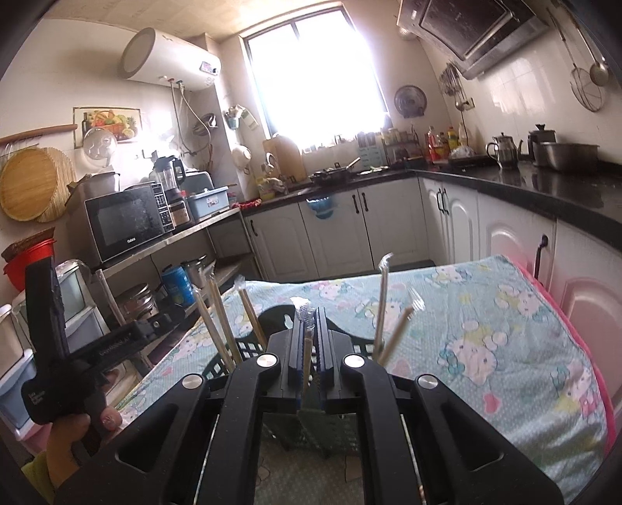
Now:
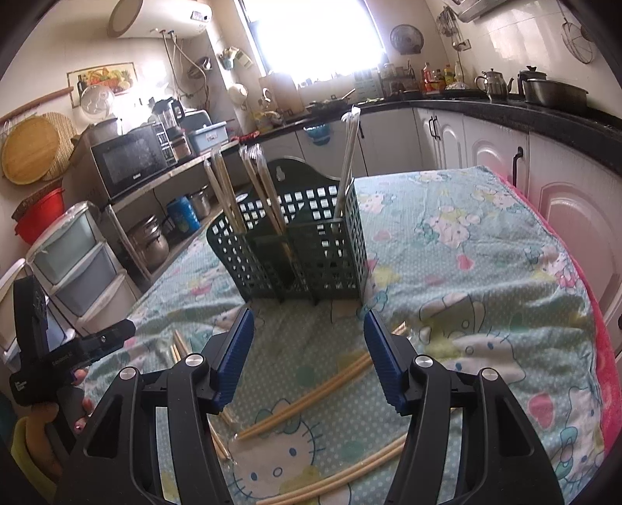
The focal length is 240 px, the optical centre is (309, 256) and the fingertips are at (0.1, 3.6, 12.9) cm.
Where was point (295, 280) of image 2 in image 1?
[304, 439]
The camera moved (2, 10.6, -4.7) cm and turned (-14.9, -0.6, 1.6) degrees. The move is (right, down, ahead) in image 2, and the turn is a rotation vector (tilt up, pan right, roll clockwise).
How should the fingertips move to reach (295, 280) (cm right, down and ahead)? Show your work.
Match in image 1: (304, 439)
Lens distortion: too large to triangulate
Depth ≈ 28.7 cm
Right of the camera = (x − centre x) × depth ÷ focal length = (295 − 309) × 28.7 ÷ 240 = -1.7 cm
Down from the camera = (y − centre y) × depth ÷ focal length = (280 − 256) × 28.7 ÷ 240 = 2.9 cm
From the fingertips = (right, down, depth) − fingertips = (-1.7, 2.9, 28.7) − (0.1, 3.6, 12.9) = (-1.8, -0.7, 15.8) cm
Between the fingers? no
